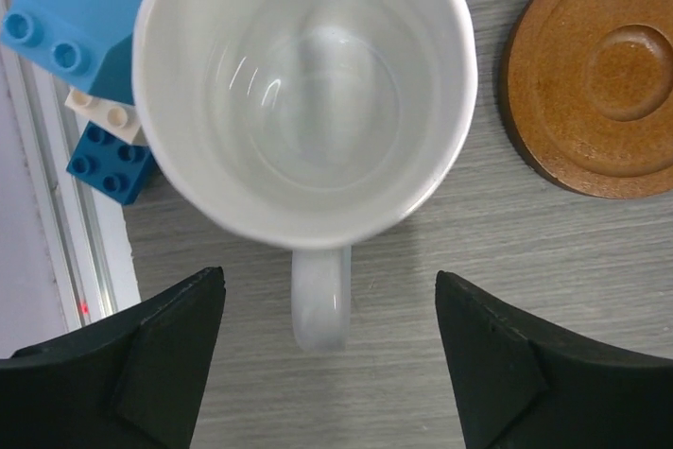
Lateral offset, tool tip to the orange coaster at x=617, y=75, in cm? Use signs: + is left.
-12.9
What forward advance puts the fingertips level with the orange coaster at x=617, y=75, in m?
0.086
